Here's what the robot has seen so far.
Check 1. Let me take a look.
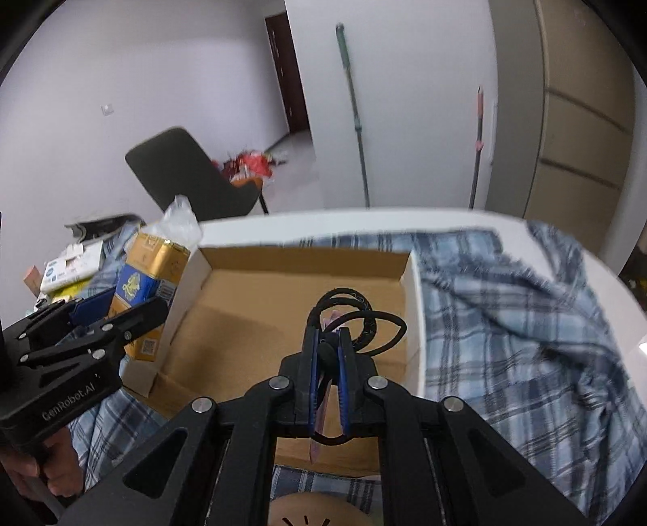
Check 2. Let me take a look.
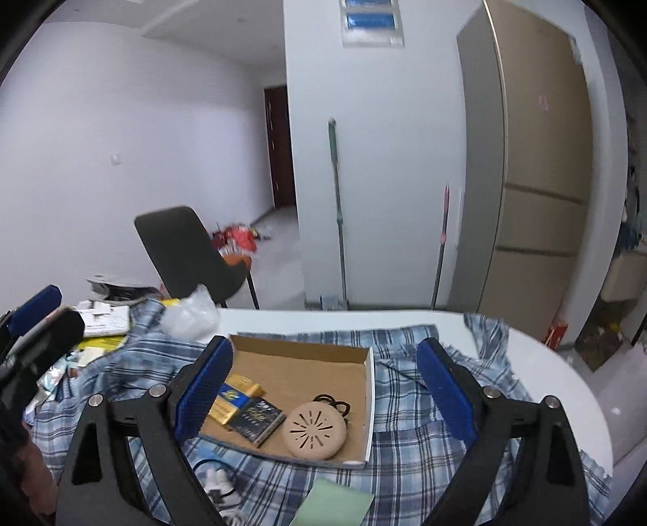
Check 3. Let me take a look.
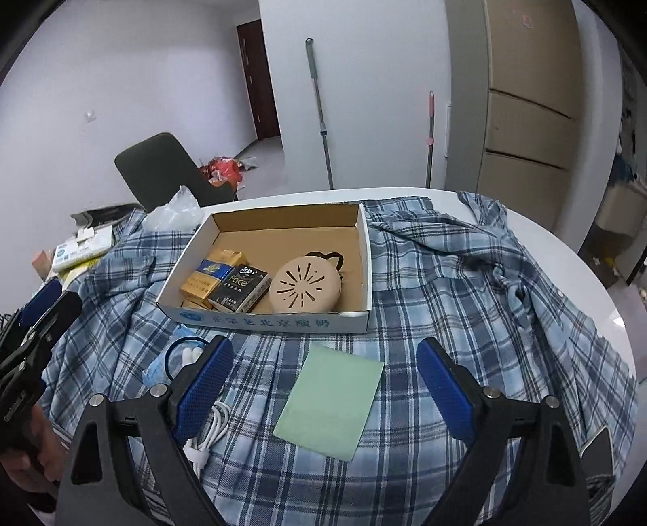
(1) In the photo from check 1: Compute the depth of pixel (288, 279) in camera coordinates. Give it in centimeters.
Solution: 26.2 cm
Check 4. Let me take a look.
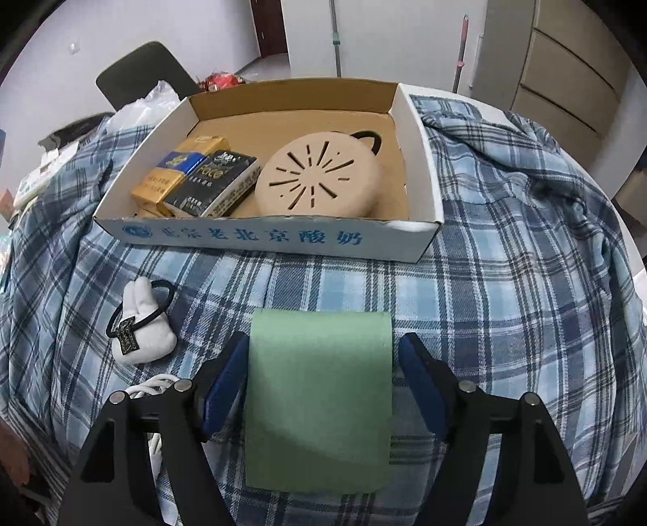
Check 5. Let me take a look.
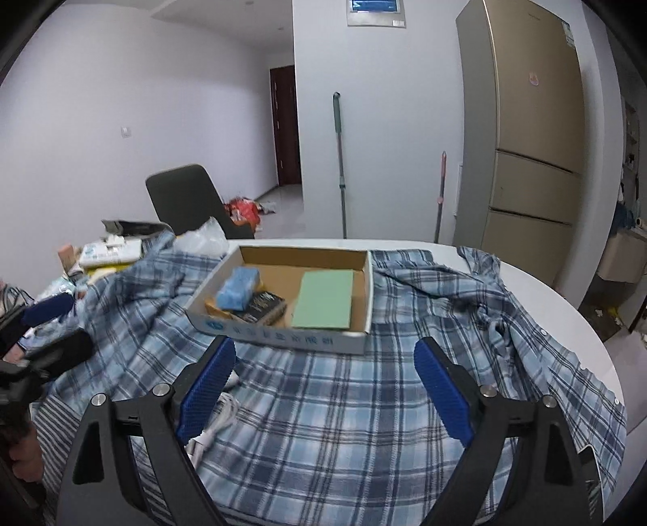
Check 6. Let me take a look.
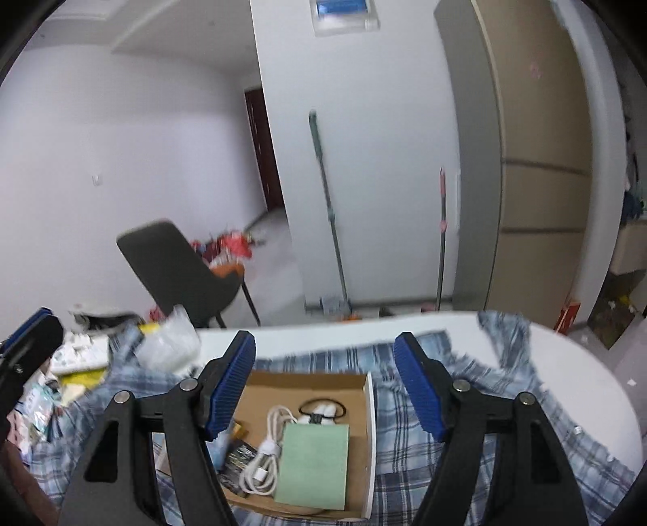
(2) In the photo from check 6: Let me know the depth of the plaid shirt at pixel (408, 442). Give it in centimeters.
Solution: 22.6 cm
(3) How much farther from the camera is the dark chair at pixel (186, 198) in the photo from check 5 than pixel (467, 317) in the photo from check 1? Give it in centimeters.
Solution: 73.8 cm
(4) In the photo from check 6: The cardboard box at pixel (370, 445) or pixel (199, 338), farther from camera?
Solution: pixel (199, 338)
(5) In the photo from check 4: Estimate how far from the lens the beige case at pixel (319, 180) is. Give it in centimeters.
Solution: 14.0 cm
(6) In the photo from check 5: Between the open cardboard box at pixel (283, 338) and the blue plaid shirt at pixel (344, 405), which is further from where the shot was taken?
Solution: the open cardboard box
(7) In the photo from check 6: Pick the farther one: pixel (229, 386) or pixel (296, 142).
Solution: pixel (296, 142)
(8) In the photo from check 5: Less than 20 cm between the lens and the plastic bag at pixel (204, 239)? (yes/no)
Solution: no
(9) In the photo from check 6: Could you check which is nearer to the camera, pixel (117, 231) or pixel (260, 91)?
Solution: pixel (117, 231)
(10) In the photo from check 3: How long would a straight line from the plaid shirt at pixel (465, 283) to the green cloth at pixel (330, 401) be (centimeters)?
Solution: 21.0 cm
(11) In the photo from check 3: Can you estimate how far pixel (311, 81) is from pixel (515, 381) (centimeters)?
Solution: 138.9 cm
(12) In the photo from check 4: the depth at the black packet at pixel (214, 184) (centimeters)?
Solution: 15.1 cm
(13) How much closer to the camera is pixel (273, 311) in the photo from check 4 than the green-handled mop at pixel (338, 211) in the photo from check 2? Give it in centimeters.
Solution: 121.1 cm
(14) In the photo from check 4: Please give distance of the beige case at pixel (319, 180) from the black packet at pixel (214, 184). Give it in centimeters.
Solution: 7.3 cm
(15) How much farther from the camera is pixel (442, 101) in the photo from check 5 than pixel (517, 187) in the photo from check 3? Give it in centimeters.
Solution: 24.1 cm
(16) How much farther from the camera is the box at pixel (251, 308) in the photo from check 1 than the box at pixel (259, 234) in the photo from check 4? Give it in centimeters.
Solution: 11.5 cm
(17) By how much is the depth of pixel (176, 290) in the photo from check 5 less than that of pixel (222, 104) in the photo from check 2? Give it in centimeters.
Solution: 197.6 cm
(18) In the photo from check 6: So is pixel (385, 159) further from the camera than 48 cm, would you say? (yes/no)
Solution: yes
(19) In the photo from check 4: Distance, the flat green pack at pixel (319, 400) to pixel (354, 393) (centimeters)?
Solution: 1.6 cm
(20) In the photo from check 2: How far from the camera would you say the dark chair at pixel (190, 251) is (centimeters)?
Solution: 94.3 cm
